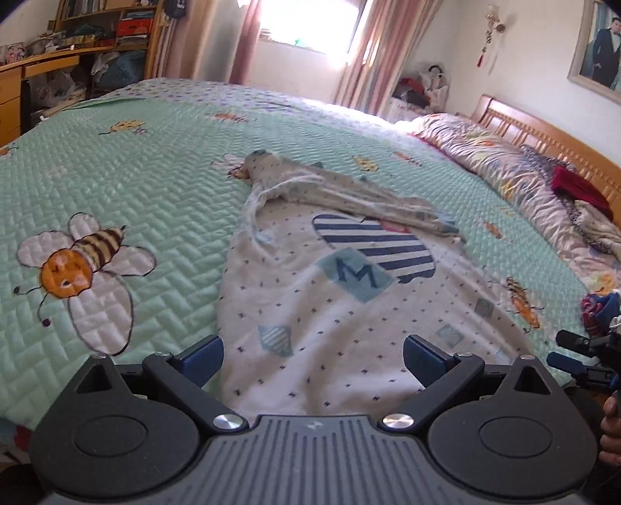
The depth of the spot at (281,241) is 30.7 centimetres.
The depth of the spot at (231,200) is 35.3 centimetres.
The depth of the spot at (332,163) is 58.7 centimetres.
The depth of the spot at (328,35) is 214.2 centimetres.
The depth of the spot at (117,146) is 40.4 centimetres.
